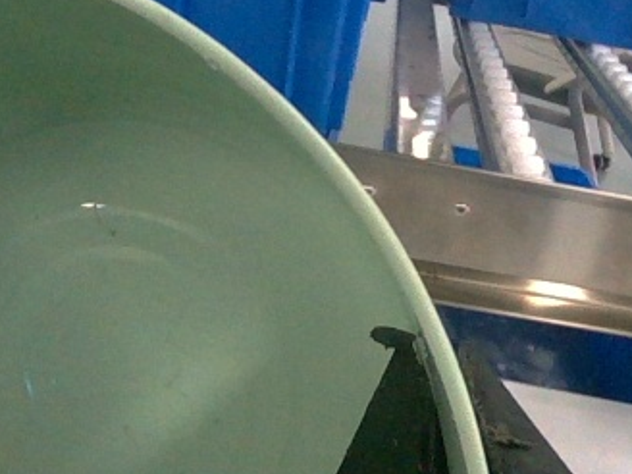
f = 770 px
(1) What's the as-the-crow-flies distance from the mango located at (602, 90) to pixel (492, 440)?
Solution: There isn't a mango in this view.
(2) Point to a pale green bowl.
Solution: (24, 347)
